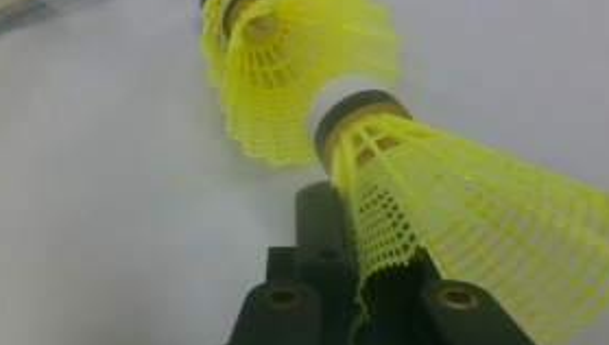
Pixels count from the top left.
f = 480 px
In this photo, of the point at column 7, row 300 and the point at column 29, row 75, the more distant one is the point at column 29, row 75.
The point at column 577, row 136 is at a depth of 186 mm.
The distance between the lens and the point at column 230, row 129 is 159 mm.
